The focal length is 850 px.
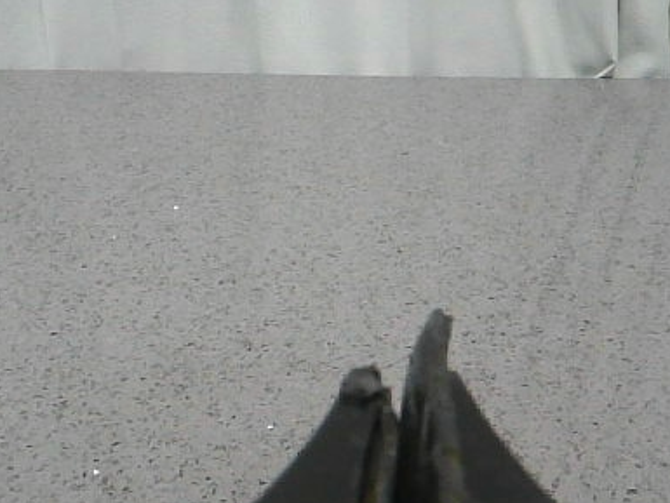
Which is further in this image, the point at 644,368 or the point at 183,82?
the point at 183,82

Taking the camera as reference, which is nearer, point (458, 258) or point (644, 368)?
point (644, 368)

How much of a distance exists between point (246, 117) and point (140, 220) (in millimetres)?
188

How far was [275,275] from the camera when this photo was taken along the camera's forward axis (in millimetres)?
489

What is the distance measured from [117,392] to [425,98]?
44.0 cm

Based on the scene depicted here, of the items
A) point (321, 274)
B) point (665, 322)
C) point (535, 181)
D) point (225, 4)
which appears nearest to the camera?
point (665, 322)

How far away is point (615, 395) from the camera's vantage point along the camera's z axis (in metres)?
0.395

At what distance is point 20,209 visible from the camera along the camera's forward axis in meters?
0.561

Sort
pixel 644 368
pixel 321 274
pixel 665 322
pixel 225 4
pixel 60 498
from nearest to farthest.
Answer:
pixel 60 498
pixel 644 368
pixel 665 322
pixel 321 274
pixel 225 4

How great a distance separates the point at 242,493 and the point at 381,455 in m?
0.261

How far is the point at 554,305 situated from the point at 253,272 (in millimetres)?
171

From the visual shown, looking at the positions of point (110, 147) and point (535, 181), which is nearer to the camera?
point (535, 181)

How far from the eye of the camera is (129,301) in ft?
1.531

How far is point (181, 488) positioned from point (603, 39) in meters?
0.620

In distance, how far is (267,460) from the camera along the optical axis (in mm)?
361

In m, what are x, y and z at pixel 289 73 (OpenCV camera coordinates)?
(-0.042, -0.167, 0.809)

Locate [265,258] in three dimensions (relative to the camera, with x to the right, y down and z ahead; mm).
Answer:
(-41, 4, 507)

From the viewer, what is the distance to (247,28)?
0.787 m

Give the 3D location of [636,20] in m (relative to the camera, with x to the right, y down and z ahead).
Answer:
(0.284, -0.219, 0.784)

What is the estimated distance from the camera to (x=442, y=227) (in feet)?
1.776

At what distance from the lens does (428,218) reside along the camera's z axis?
1.815ft

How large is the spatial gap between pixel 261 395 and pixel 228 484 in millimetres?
56

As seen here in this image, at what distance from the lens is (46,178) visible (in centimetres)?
60.2
